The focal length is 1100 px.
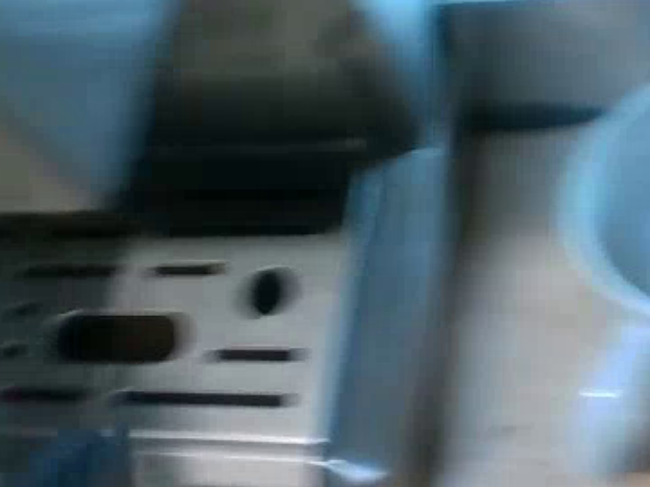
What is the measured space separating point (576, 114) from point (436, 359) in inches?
4.73

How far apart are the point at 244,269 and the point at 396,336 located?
0.206ft

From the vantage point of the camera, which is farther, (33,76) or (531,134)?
(531,134)

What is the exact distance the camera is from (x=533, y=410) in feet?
1.320

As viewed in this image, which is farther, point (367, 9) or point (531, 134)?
point (531, 134)

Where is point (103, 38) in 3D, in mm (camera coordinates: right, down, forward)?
(-42, -39, 212)

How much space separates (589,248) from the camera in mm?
320

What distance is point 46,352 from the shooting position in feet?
1.358

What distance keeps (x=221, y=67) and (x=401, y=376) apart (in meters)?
0.122

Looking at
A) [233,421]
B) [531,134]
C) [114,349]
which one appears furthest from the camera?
[531,134]

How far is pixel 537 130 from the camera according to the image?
450mm

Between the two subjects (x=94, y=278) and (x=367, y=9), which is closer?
(x=367, y=9)

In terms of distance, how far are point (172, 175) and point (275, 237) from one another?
5.4cm

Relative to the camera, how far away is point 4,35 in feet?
0.613

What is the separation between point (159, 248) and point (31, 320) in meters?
0.055

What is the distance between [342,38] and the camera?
351 millimetres

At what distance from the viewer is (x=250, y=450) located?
369mm

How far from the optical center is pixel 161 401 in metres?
0.388

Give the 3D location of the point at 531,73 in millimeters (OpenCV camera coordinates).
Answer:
(80, -66, 422)

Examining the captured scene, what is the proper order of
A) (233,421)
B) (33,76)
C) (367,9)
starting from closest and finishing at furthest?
1. (33,76)
2. (367,9)
3. (233,421)

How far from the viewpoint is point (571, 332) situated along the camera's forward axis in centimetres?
41.0

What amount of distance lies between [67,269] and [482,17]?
0.182 metres

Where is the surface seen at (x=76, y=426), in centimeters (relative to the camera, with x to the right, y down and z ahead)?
(-8.7, 6.5, 39.7)
